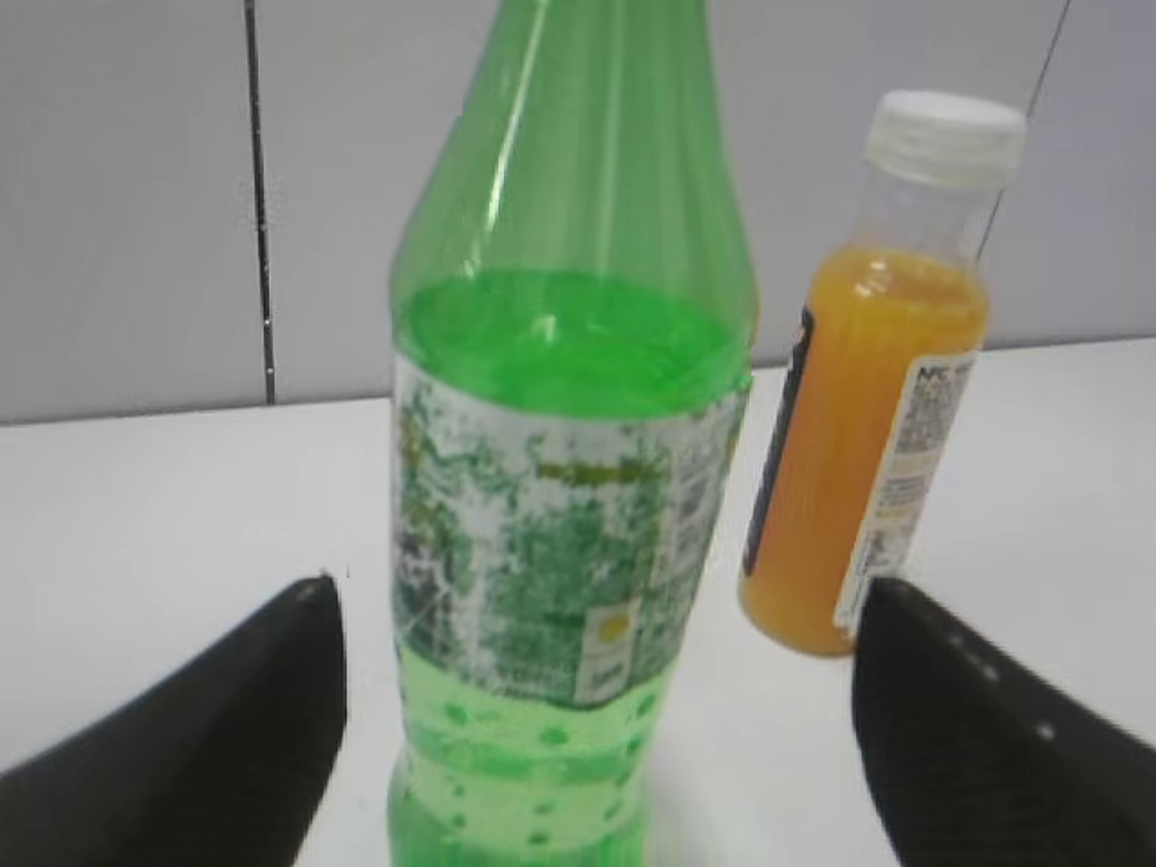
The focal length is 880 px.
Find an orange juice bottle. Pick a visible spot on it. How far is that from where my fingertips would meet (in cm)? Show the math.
Where the fingertips would meet: pixel (599, 648), depth: about 12.0 cm
Orange juice bottle: pixel (896, 306), depth: about 27.0 cm
Ahead = object depth - fingertip depth = 27.0 - 12.0 = 15.0 cm
Right of the fingertips: about 9.3 cm
Down from the fingertips: about -6.4 cm
Total distance = sqrt(ahead^2 + right^2 + down^2) = sqrt(15.0^2 + 9.3^2 + (-6.4)^2) = 18.8 cm
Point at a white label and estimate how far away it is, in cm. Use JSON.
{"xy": [936, 378], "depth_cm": 27.9}
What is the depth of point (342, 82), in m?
0.386
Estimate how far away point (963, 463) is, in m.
0.477
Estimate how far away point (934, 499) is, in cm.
44.0
